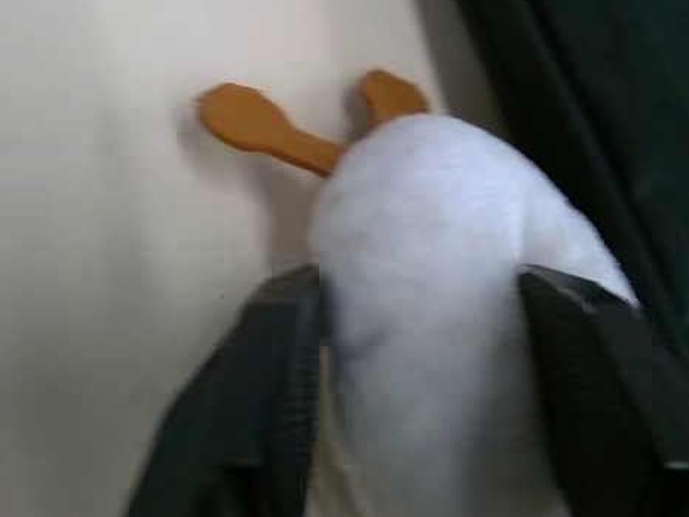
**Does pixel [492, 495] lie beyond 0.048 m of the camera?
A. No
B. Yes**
B. Yes

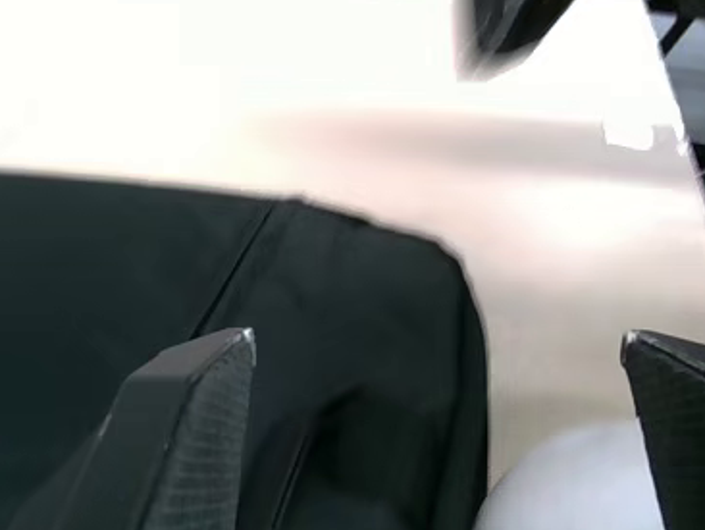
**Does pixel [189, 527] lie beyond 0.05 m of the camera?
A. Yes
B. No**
A. Yes

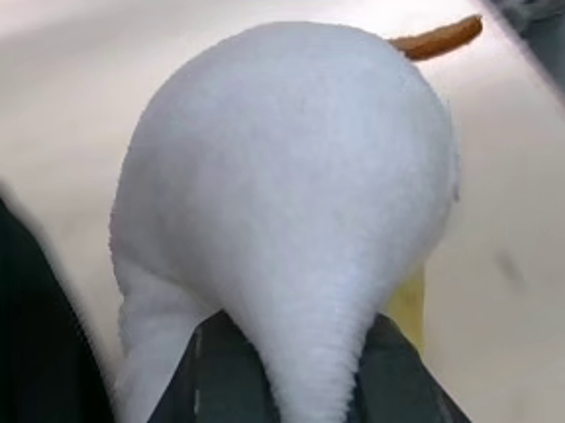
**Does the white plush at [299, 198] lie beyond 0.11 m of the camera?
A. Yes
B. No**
B. No

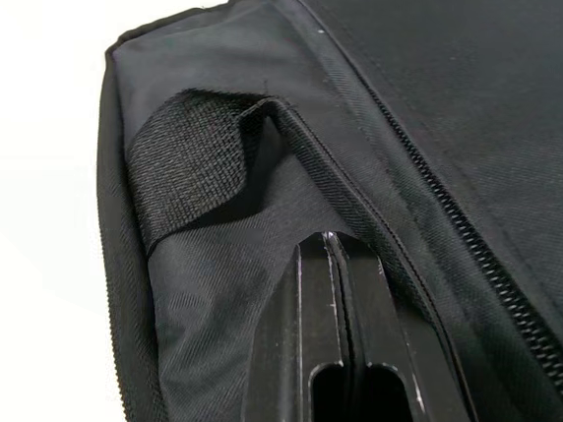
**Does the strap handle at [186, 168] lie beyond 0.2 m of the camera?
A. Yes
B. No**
B. No

